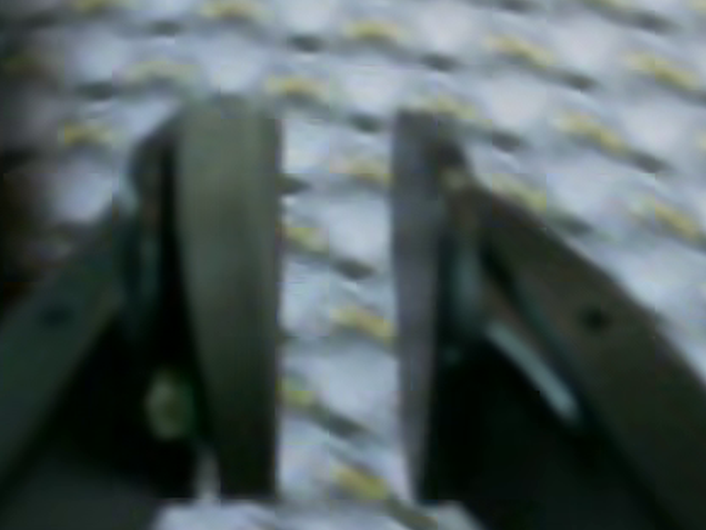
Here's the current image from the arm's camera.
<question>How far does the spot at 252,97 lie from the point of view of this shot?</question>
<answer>Close to 250 mm.</answer>
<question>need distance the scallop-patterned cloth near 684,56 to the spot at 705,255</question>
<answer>About 54 mm apart.</answer>
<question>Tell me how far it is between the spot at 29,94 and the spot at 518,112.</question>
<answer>Best guess: 132 mm.</answer>
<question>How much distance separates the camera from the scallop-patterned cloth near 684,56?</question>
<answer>About 250 mm.</answer>
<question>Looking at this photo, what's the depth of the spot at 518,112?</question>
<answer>Somewhere near 248 mm.</answer>
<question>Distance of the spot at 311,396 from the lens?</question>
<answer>The depth is 237 mm.</answer>
